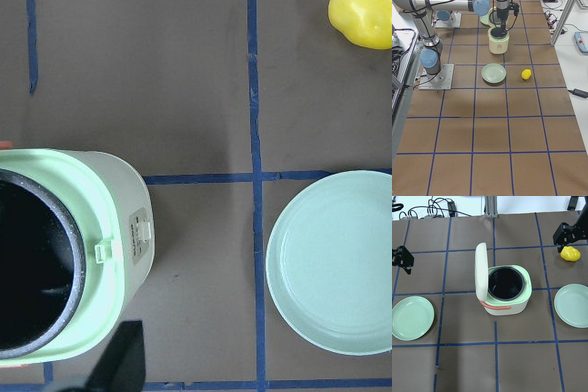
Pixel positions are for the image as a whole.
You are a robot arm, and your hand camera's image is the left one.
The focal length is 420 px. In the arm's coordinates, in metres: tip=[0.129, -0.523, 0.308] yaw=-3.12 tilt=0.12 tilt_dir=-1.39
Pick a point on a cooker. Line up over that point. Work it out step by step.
Cooker: at (119, 229)
Where the gripper would land: (256, 226)
Error right in the image ≈ -0.104 m
Error up in the image ≈ 0.019 m
Image right, in the arm's axes = (cos(yaw), sin(yaw)) = (cos(-3.12), sin(-3.12)) = (-1.000, -0.022)
Image up, in the arm's axes = (-sin(yaw), cos(yaw)) = (0.022, -1.000)
Move = error right × image right + error up × image up = -0.104 × (-1.000, -0.022) + 0.019 × (0.022, -1.000) = (0.104, -0.017) m
Target = tip + move = (0.129, -0.523) + (0.104, -0.017) = (0.233, -0.540) m
Length of the move = √(0.104² + (-0.017)²) = 0.105 m
Lined up to begin with (within 0.02 m)? 0.105 ≥ 0.02, so no
